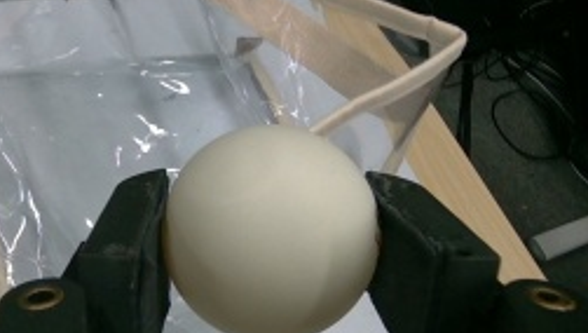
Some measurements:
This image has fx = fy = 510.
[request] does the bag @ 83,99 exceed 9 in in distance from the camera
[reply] yes
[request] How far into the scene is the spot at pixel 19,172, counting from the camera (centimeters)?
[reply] ~31.5 cm
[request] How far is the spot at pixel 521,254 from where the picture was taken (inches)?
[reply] ~19.5 in
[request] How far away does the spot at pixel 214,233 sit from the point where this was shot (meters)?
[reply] ~0.082 m
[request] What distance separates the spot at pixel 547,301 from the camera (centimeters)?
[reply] ~7.3 cm
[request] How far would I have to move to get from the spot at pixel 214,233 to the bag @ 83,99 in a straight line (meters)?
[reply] ~0.324 m
